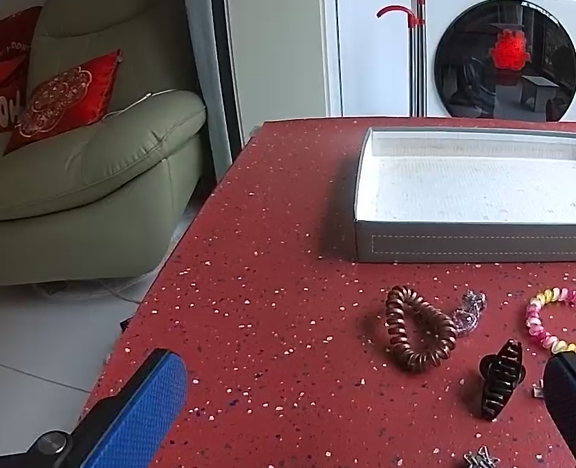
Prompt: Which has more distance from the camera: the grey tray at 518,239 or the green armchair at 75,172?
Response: The green armchair

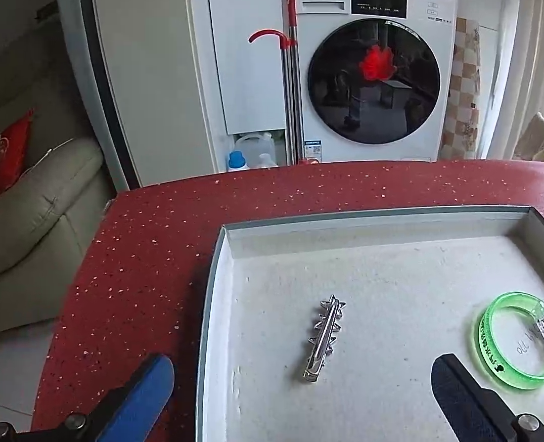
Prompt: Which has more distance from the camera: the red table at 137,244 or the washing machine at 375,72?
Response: The washing machine

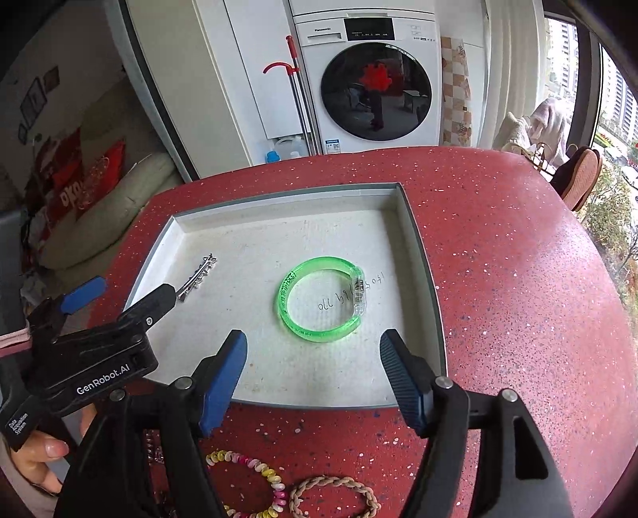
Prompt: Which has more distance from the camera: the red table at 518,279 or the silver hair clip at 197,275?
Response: The silver hair clip

